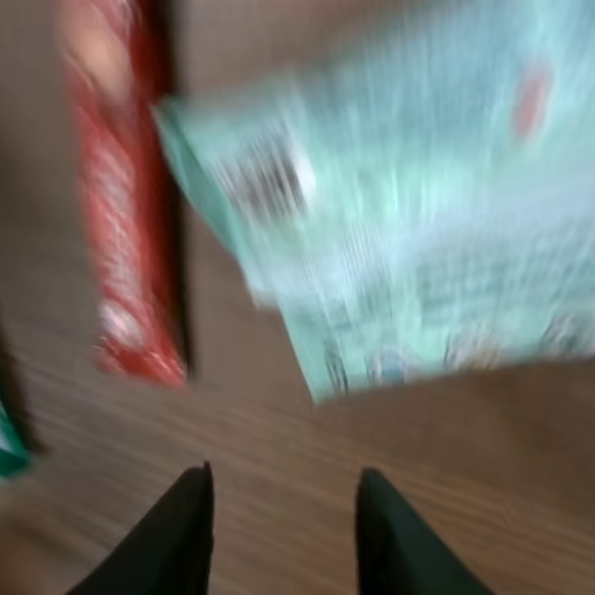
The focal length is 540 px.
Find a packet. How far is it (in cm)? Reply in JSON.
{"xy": [111, 33], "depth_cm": 13.6}
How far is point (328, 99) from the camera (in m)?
0.132
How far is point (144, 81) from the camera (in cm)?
14.1
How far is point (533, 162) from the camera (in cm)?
11.9
